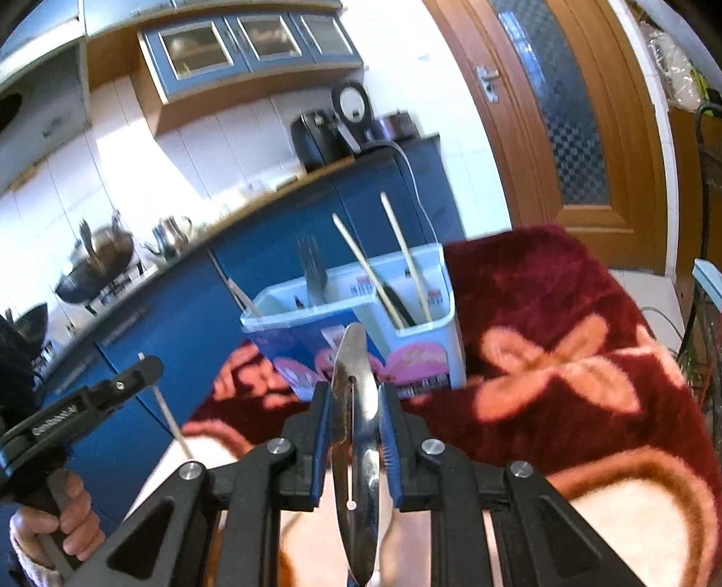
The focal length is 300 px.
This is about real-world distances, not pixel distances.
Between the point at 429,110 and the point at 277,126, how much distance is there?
2.553 ft

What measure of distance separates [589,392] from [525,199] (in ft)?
4.38

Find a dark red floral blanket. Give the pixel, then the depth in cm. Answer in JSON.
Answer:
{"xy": [569, 367], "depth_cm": 19.4}

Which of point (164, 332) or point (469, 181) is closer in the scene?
point (164, 332)

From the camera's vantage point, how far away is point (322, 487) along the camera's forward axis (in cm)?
6.9

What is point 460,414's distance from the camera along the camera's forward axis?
0.21 meters

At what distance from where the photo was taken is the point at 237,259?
0.73 meters

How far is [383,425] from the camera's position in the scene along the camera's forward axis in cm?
9.6

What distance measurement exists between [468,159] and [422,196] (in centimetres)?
36.0

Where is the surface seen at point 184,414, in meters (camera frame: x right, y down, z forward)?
(-0.465, 0.311, 0.628)

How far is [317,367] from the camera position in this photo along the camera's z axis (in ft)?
0.83

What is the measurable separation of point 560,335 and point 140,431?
2.854ft

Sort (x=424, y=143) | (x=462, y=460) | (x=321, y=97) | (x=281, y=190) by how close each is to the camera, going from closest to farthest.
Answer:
(x=462, y=460) < (x=281, y=190) < (x=424, y=143) < (x=321, y=97)

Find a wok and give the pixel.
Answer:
(95, 271)

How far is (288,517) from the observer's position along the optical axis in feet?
0.58

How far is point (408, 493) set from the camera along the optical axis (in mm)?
62

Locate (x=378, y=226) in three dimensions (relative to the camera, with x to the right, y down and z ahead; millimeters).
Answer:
(67, -254, 1097)

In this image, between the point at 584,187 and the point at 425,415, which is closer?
the point at 425,415

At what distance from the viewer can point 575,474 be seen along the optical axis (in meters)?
0.12
